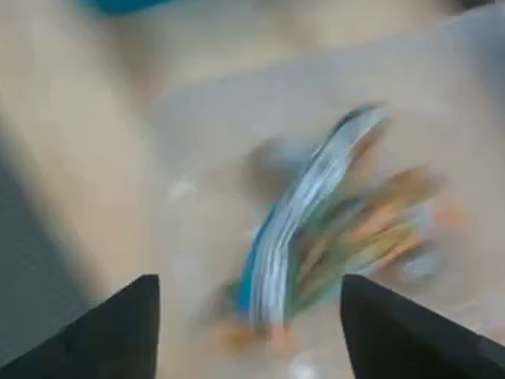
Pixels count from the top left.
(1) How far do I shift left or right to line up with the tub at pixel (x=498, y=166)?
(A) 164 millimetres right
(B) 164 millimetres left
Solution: A
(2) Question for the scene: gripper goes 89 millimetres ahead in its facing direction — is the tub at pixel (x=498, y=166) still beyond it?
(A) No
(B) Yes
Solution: B
